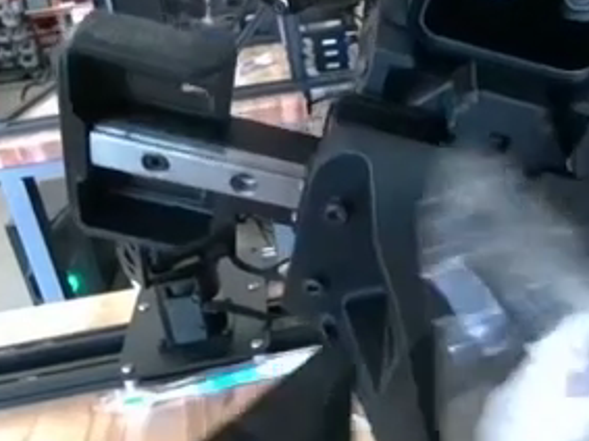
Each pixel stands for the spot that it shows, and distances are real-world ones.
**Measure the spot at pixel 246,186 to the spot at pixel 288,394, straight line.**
Roughly 94 millimeters.

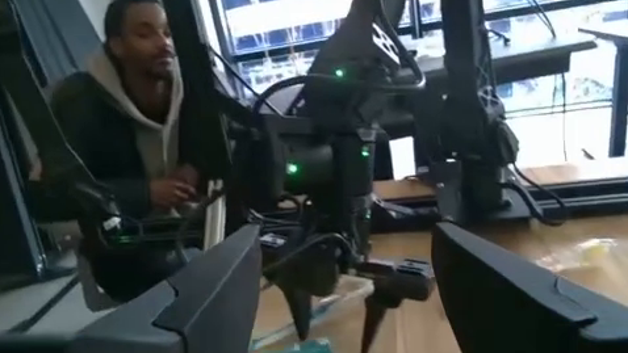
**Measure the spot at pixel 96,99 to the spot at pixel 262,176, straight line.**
Roughly 1000 millimeters.

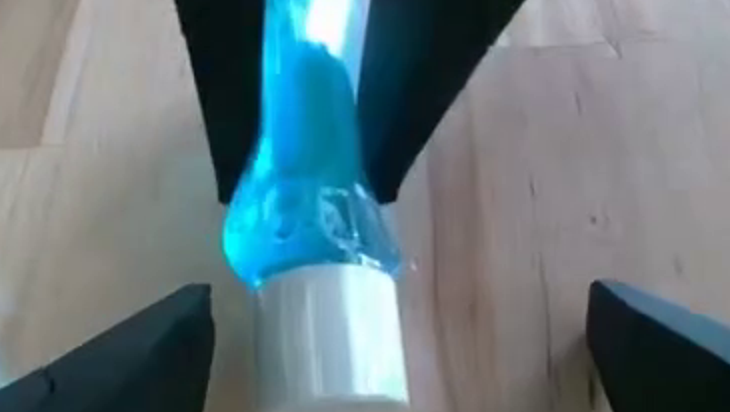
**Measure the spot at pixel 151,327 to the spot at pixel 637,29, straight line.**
Roughly 116 millimeters.

